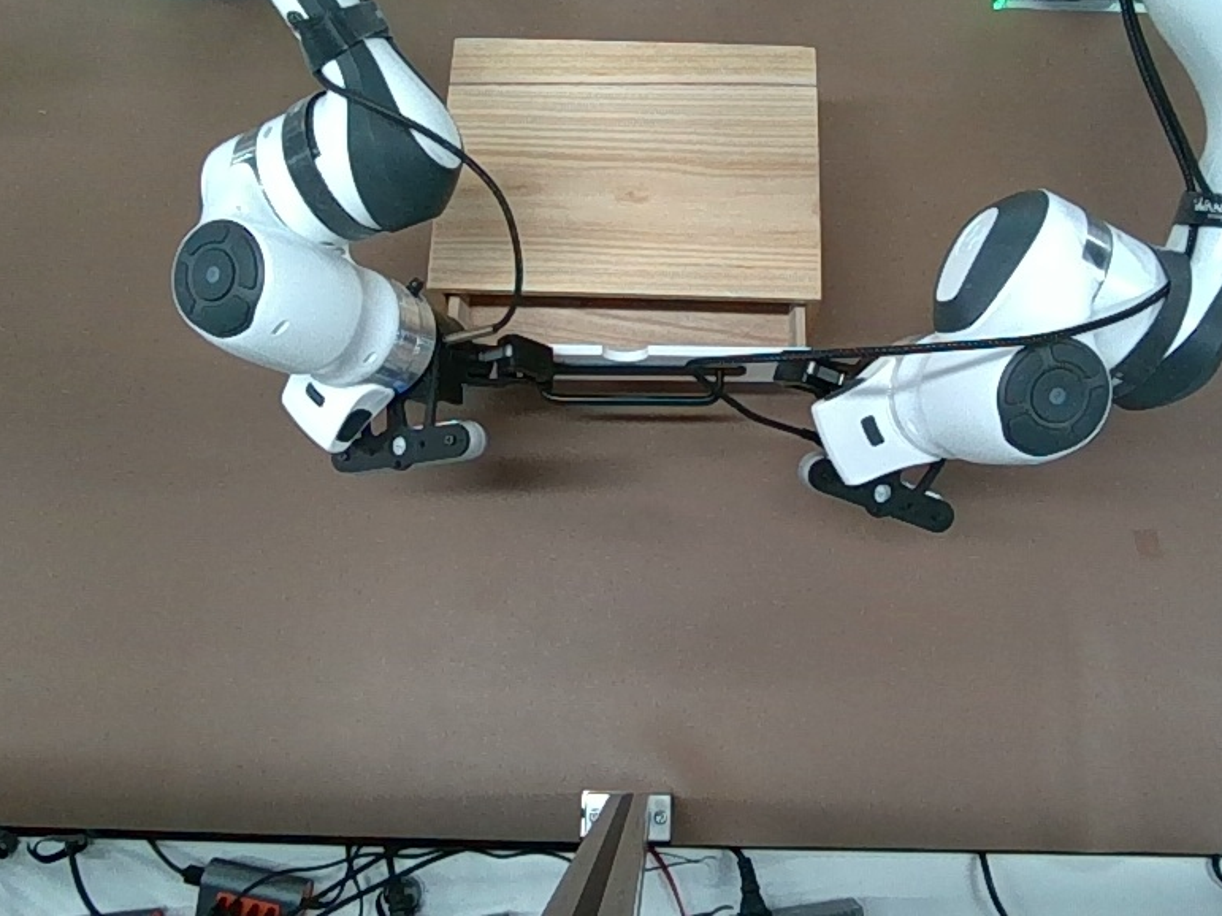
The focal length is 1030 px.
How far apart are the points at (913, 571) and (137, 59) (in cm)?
106.5
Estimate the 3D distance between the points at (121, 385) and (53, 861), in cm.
45.7
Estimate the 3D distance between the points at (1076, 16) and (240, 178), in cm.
101.6
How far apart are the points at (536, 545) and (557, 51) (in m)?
0.488
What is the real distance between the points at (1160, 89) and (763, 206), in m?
0.591
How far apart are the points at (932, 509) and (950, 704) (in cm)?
33.6
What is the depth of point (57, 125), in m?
1.210
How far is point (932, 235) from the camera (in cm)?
115.8
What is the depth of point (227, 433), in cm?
108.7
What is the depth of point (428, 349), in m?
0.759
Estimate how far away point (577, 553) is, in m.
1.045
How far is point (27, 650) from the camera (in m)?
1.014
